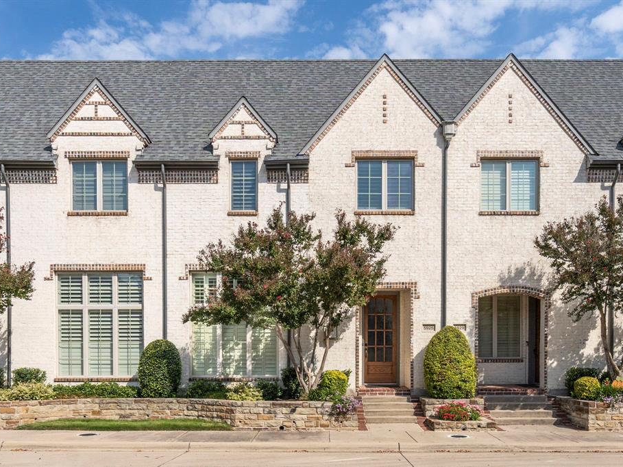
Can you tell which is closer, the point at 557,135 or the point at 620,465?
the point at 620,465

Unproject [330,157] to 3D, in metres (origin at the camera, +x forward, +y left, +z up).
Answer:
(15.43, -0.53, 2.18)

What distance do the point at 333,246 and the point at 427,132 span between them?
16.0ft

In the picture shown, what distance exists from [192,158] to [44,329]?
6.43 meters

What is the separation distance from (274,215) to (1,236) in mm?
7369

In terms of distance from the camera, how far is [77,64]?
63.3 ft

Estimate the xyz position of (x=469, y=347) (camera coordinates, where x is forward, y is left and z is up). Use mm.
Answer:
(14898, -4387, -3162)

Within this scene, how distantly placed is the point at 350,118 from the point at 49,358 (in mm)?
10991

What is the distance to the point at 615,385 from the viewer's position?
1378cm

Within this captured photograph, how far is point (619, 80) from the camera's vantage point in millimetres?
18512

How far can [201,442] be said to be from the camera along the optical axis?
11819 mm

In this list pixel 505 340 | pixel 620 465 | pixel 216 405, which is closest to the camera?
pixel 620 465

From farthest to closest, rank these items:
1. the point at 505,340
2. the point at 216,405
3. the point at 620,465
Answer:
the point at 505,340
the point at 216,405
the point at 620,465

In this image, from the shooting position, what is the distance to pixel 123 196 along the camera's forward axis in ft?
51.0

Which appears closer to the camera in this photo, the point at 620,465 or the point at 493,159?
the point at 620,465

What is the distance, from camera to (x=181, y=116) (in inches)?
676

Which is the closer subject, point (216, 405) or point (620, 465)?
point (620, 465)

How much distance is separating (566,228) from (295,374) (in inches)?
324

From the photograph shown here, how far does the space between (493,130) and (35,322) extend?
14199 mm

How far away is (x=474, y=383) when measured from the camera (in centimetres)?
1415

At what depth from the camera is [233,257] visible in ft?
43.2

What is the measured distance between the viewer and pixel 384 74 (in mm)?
15554

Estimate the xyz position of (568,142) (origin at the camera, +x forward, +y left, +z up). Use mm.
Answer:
(15396, -7350, 2617)
